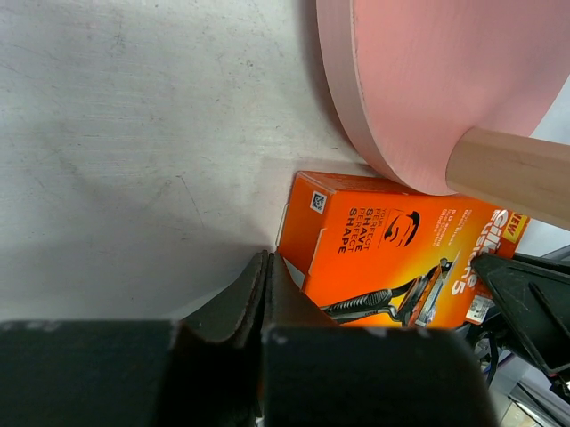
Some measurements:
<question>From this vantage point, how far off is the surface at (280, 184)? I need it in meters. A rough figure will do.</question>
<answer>Roughly 0.14 meters.</answer>
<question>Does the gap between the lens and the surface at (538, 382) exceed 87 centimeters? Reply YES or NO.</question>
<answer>NO.</answer>
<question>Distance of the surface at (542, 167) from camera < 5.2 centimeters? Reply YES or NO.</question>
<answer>NO.</answer>
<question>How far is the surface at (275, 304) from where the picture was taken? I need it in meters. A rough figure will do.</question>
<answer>I'd estimate 0.09 meters.</answer>
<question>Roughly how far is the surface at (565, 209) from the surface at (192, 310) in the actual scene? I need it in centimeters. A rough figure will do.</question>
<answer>Roughly 14 centimeters in a straight line.</answer>
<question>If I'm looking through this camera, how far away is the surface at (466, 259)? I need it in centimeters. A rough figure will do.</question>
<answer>22 centimeters or so.</answer>
